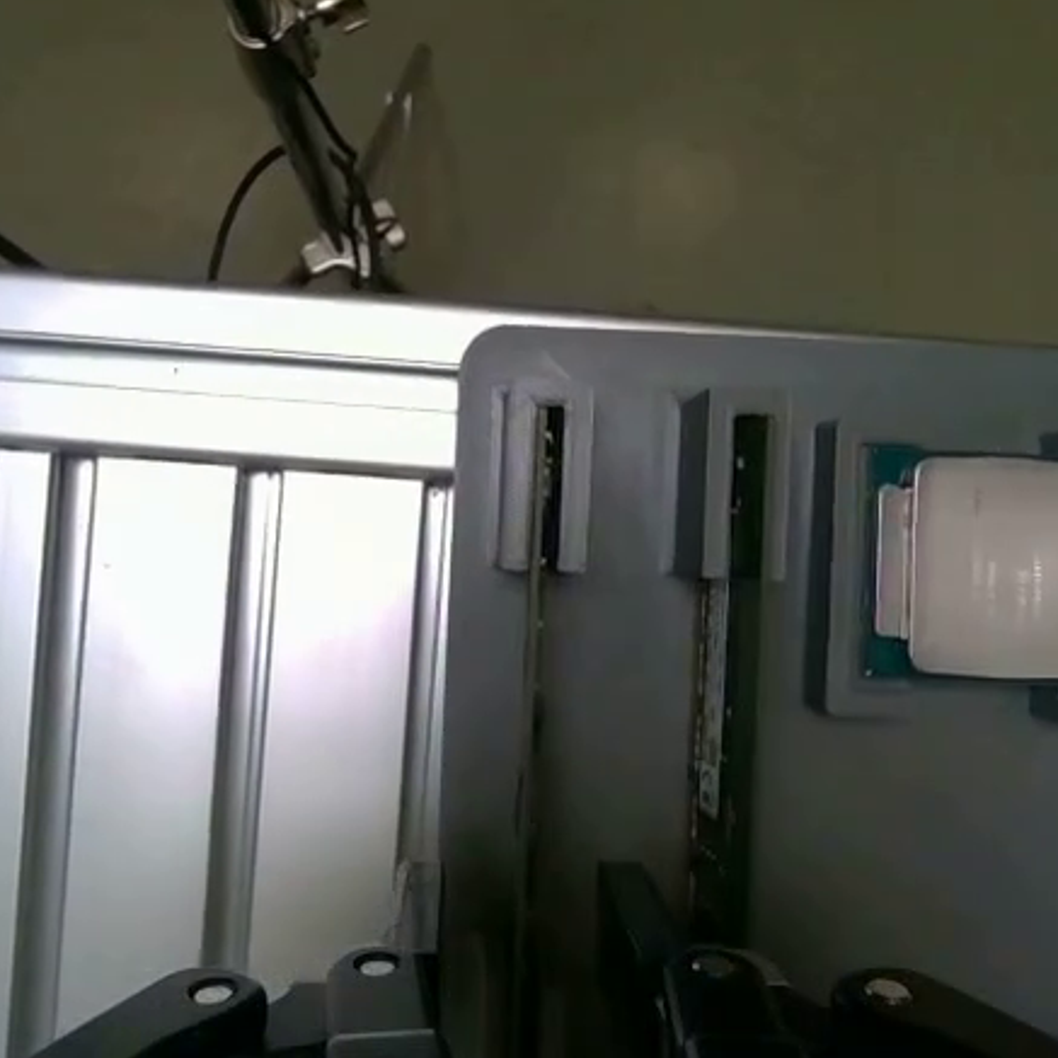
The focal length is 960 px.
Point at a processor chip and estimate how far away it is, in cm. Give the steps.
Position in the image: (1003, 570)
Edge pixels: (993, 679), (1002, 456)
Size in pixels = sqrt((1002 - 993)**2 + (679 - 456)**2) = 223 px
Real size ~ 4.3 cm
Depth = focal length * real size / size in pixels = 960 * 4.3 / 223 = 18.5 cm
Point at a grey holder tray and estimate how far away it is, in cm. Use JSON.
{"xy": [933, 911], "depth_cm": 19.3}
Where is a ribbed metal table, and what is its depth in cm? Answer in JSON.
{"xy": [39, 739], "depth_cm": 20.0}
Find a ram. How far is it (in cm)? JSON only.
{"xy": [715, 715], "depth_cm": 18.5}
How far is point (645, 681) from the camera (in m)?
0.194
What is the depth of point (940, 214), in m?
1.072
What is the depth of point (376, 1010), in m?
0.090
